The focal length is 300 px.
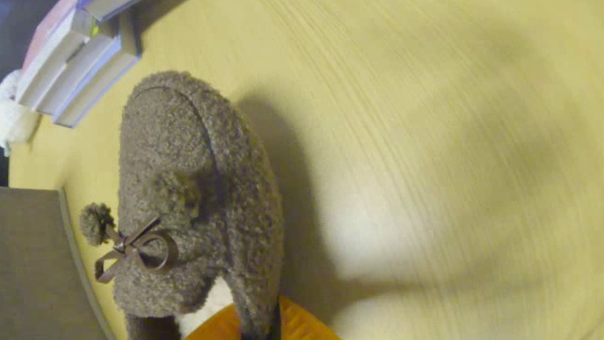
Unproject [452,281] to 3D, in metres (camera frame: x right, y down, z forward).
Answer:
(0.091, 0.072, 0.148)

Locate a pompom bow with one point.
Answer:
(130, 238)

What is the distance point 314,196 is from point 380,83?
9.5 centimetres

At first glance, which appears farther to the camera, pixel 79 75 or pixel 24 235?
pixel 79 75

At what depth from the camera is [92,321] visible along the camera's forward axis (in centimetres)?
23.8

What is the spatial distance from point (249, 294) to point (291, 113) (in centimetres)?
14.2

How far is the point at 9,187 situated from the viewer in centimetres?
23.1

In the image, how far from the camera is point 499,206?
14.6 centimetres

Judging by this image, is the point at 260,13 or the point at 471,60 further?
the point at 260,13

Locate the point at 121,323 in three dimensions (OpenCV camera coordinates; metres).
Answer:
(-0.191, 0.189, 0.240)

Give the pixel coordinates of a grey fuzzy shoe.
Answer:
[197, 198]

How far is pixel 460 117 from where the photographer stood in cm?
16.4

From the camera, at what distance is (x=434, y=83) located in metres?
0.17

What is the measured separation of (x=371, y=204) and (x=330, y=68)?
0.11m

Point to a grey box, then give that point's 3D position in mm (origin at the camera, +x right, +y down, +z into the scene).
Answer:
(24, 288), at (-284, 137, 184)

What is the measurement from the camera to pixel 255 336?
4.04 inches

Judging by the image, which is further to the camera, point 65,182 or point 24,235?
point 65,182

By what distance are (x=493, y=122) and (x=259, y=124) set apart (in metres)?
0.16

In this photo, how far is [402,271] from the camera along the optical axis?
0.527ft

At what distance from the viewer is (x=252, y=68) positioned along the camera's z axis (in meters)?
0.23
